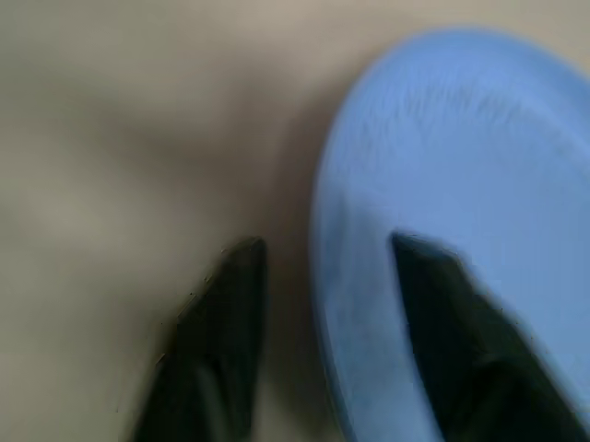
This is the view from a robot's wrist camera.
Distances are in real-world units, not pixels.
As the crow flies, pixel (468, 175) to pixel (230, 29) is 11.3 centimetres.
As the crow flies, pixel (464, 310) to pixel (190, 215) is 7.4 centimetres.
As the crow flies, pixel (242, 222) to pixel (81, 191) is 4.4 centimetres.
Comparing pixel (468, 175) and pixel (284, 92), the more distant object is pixel (468, 175).
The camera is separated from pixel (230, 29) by 13.1 centimetres.
